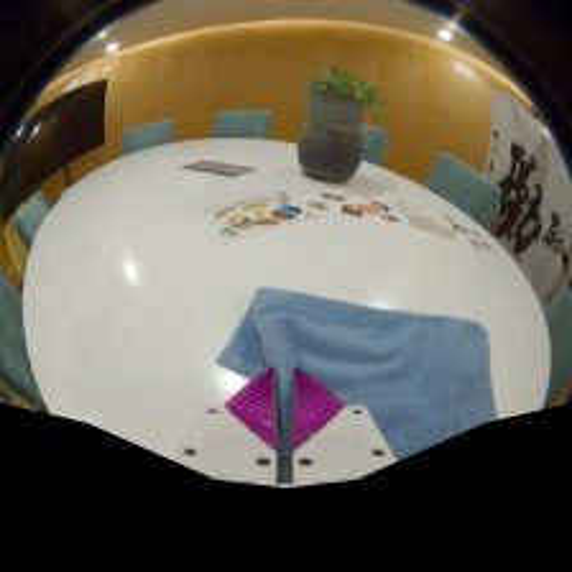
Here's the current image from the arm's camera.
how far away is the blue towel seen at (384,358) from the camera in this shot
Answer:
about 20.6cm
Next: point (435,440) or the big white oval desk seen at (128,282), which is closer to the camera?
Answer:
point (435,440)
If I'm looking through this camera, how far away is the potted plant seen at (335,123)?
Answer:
about 48.1cm
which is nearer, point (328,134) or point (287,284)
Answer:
point (287,284)
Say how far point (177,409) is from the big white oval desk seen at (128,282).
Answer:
about 20.7cm
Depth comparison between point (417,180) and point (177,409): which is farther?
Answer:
point (417,180)
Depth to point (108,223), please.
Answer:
about 39.5cm
